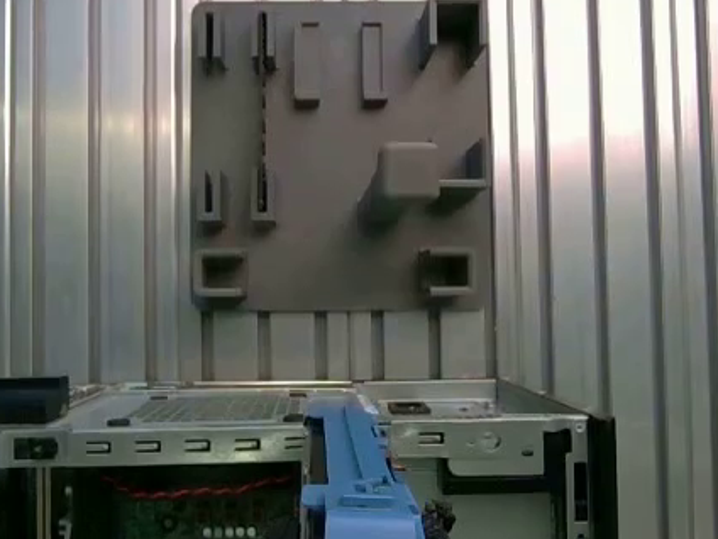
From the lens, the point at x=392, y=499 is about 146 mm away.
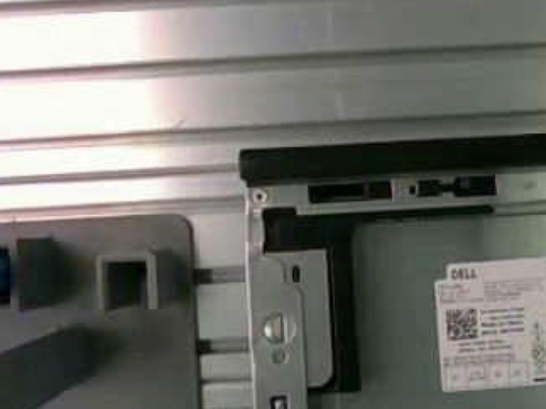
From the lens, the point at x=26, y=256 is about 354 mm away.
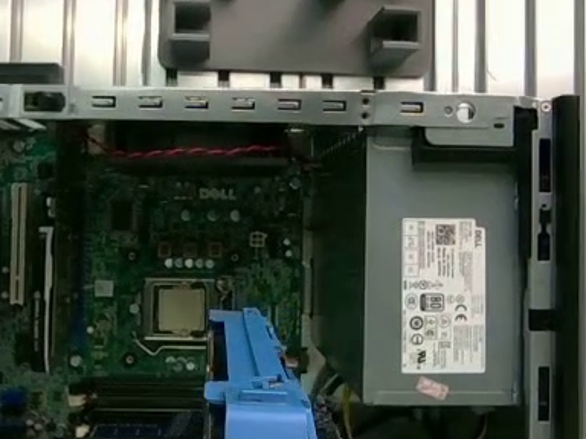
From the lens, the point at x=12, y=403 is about 411 mm away.
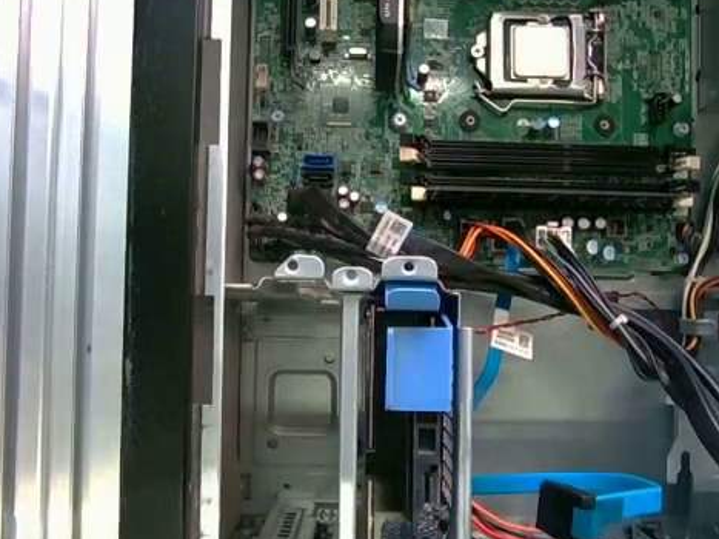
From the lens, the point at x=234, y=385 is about 319 mm away.
